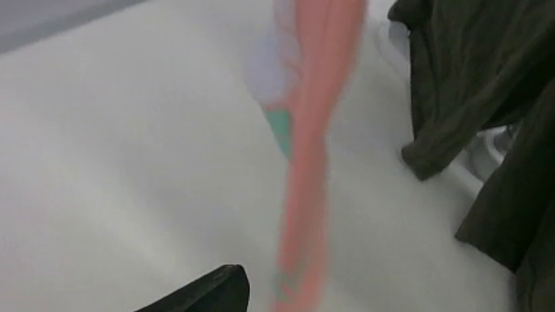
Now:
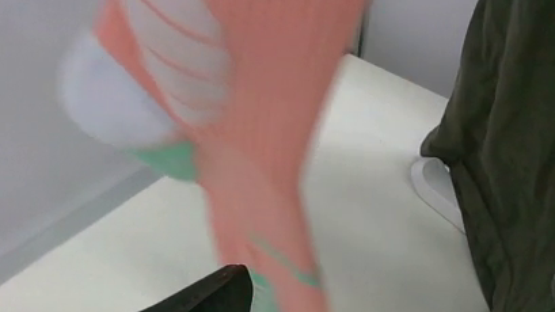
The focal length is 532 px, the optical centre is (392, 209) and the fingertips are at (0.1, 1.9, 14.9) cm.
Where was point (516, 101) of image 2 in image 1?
out of view
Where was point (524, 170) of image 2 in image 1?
[456, 27]
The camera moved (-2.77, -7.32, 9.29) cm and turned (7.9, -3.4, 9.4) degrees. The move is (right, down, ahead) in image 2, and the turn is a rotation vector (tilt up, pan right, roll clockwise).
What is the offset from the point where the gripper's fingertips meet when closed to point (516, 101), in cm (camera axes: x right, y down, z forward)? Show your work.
In image 1: out of view, so can't triangulate
Depth ≈ 35.0 cm
Right of the camera = (x - centre x) × depth / focal length = (516 - 392) × 35.0 / 532 = 8.2 cm
Down from the camera = (y - centre y) × depth / focal length = (101 - 209) × 35.0 / 532 = -7.1 cm
Offset = (right, down, depth) - fingertips = (8.2, -7.1, 35.0) - (0.1, 1.9, 14.9) = (8.1, -9.0, 20.1) cm
Between the fingers? no
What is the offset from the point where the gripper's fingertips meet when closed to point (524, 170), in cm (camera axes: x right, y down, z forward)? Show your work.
In image 1: (456, 27)
Lens distortion: small
Corrected for the turn = (456, 27) rotated by (-7.9, 3.4, -9.4) degrees = (461, 94)
Parallax in y = 94 - 170 = -76 px
Pixels from centre = 94 - 209 = -115 px
Depth = (focal length × move down - pixels from centre × move ahead) / parallax = (532 × (-7.32) - (-115) × 9.29) / (-76) = (-3894.24 - (-1068.35)) / (-76) = -2825.89 / (-76) = 37.2 cm
Right of the camera = (x - centre x) × depth / focal length = (524 - 392) × 37.2 / 532 = 9.2 cm
Down from the camera = (y - centre y) × depth / focal length = (170 - 209) × 37.2 / 532 = -2.7 cm
Offset = (right, down, depth) - fingertips = (9.2, -2.7, 37.2) - (0.1, 1.9, 14.9) = (9.1, -4.6, 22.3) cm
Between the fingers? no
